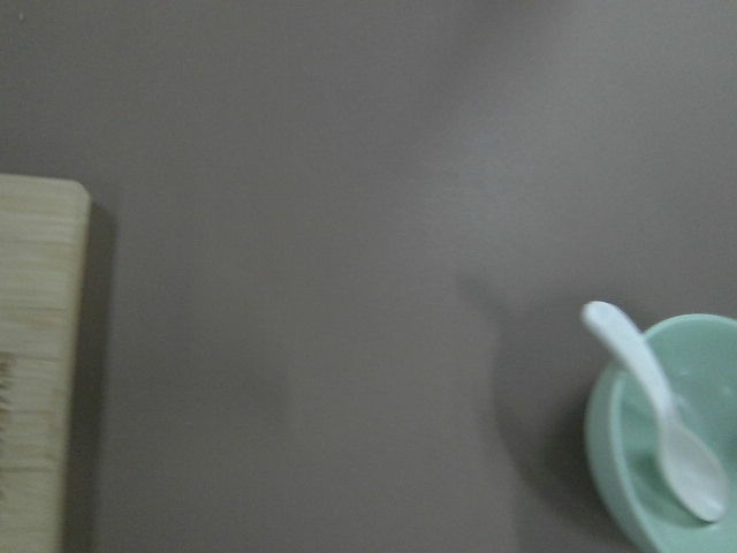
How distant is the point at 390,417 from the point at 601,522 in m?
0.12

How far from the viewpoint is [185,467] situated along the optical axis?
245mm

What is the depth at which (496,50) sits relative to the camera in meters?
0.37

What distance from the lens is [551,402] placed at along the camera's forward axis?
0.29 meters

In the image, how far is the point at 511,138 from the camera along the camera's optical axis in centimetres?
34.8

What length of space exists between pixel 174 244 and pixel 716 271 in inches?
13.28

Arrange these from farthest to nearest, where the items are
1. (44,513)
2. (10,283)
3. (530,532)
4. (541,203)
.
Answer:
1. (541,203)
2. (530,532)
3. (10,283)
4. (44,513)

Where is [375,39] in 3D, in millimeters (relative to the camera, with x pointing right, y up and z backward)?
(5, 157, -350)

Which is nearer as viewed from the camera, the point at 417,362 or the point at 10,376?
the point at 10,376

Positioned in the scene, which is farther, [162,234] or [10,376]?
[162,234]

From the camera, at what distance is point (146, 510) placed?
0.24 m

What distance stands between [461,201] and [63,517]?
0.26m

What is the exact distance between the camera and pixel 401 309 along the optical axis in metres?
0.29

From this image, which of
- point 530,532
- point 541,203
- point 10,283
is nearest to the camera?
point 10,283

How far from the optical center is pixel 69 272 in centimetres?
24.8

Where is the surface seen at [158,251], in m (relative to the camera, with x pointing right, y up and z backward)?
(-0.107, 0.014, -0.273)

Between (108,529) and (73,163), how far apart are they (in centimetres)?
18.0

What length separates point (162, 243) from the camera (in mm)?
275

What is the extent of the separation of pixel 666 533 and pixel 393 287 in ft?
0.61

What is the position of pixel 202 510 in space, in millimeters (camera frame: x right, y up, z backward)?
(-75, -104, -241)

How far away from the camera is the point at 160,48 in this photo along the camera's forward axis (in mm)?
312

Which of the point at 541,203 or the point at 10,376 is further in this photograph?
the point at 541,203

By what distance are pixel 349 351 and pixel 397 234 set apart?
0.07m
